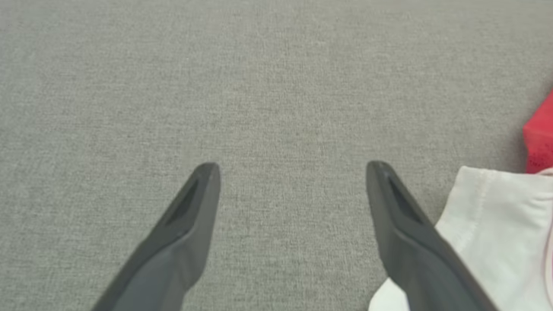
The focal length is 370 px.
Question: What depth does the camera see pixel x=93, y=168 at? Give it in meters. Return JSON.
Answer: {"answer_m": 0.215}

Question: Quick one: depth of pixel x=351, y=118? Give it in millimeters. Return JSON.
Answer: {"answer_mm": 245}

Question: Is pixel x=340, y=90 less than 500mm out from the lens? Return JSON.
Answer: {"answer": true}

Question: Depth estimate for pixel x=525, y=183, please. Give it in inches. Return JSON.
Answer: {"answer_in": 6.6}

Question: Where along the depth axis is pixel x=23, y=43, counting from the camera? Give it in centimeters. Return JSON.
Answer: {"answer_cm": 29.1}

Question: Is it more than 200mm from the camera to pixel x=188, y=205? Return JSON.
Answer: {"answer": false}

